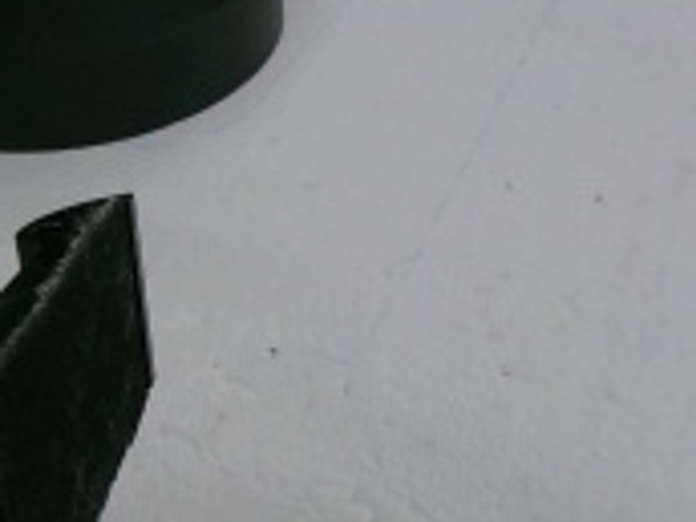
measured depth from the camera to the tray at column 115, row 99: 0.259 metres
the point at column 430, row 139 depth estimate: 0.272 metres
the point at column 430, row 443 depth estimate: 0.191 metres
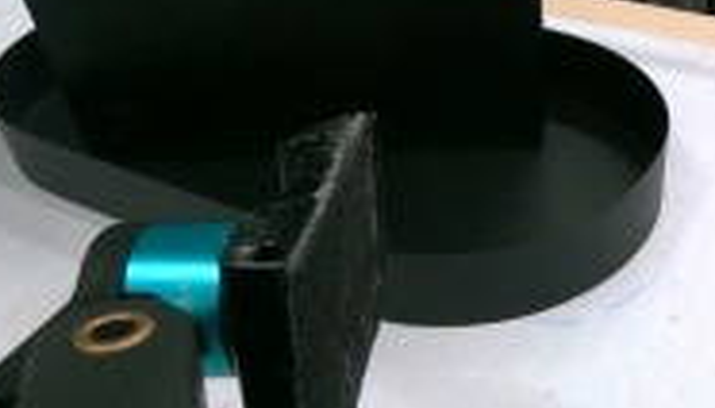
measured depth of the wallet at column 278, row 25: 0.315 metres
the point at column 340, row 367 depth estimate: 0.097 metres
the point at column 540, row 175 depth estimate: 0.314 metres
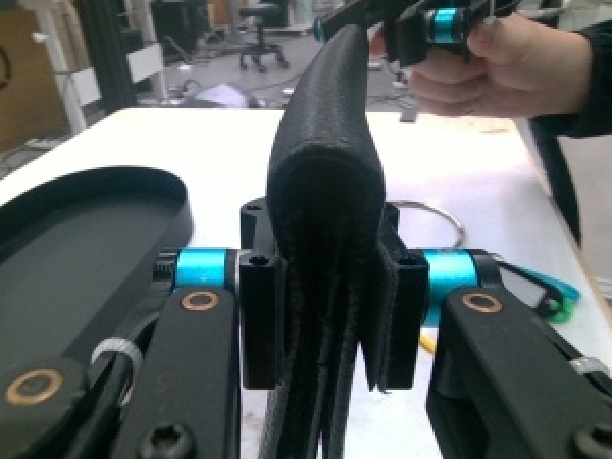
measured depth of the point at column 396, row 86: 2.933 metres
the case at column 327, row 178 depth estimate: 0.072 metres
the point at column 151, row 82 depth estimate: 2.657 metres
